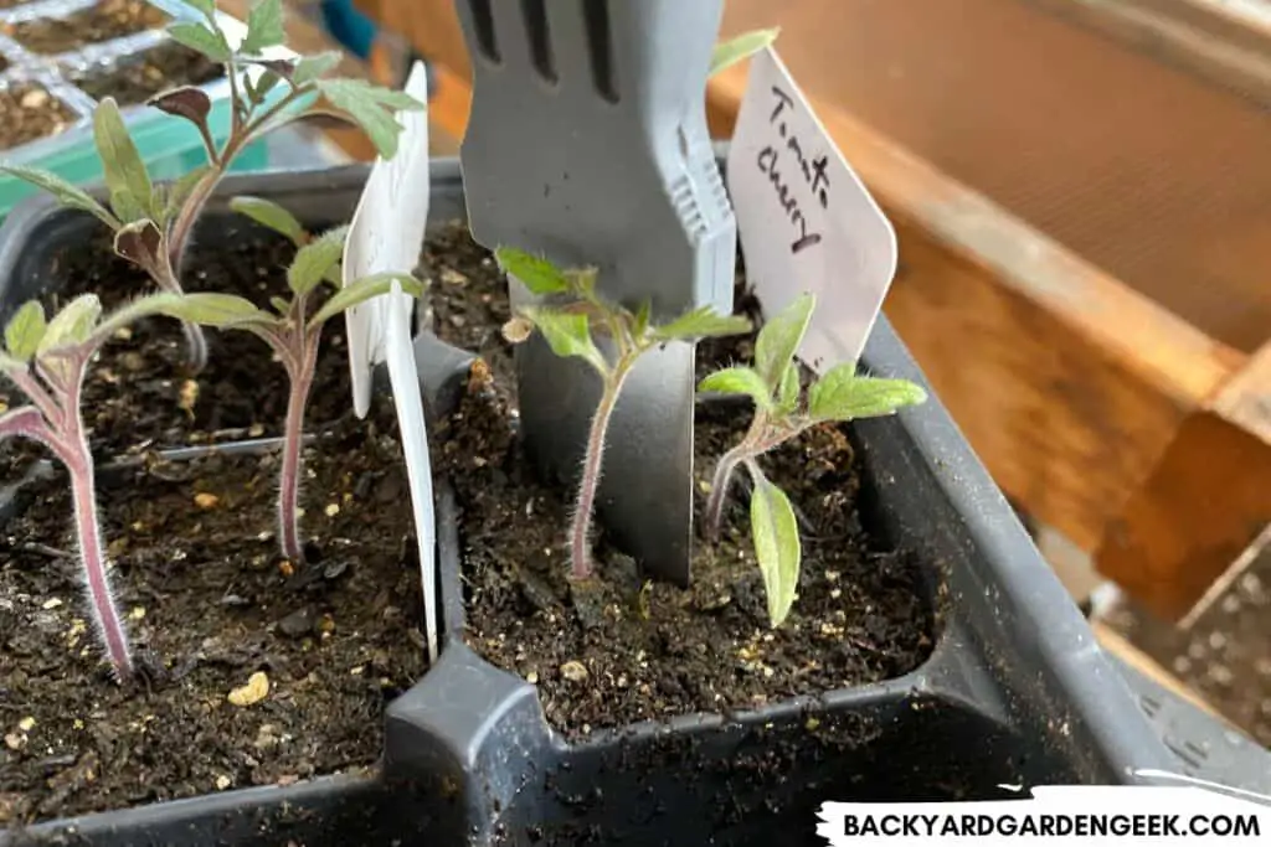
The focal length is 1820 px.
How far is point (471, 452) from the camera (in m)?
0.232
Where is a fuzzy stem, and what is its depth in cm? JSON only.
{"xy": [92, 537], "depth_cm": 19.8}
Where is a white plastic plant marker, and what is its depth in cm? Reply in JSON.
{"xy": [389, 316], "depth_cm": 20.5}
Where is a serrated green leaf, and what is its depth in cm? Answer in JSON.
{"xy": [776, 545], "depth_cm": 19.4}
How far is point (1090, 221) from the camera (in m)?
0.271
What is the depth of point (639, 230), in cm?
18.9
